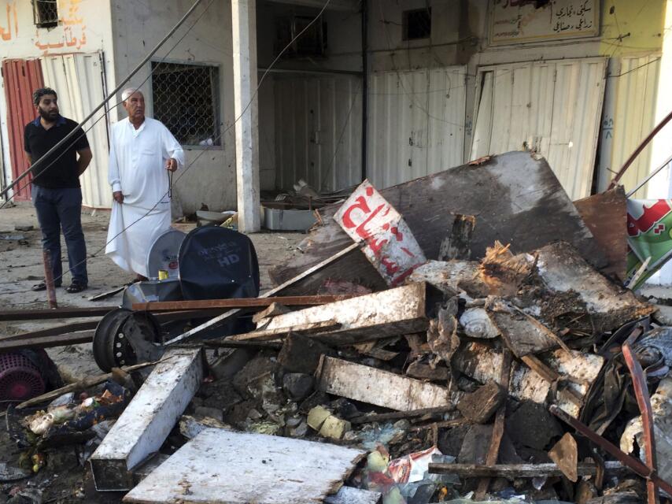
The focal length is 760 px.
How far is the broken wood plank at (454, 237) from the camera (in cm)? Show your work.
Endpoints: (459, 213), (451, 260)
Physical size ≈ 33.2 cm
Size in the image = √((459 − 451)² + (260 − 213)²) = 48 px
Distance from the camera = focal length × physical size ÷ size in the image = 760 × 33.2 ÷ 48 = 525.7 cm
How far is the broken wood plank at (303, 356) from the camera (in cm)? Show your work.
Endpoints: (279, 351), (330, 350)
Physical size ≈ 30.1 cm
Size in the image = √((330 − 279)² + (351 − 350)²) = 51 px
Distance from the camera = focal length × physical size ÷ size in the image = 760 × 30.1 ÷ 51 = 448.5 cm
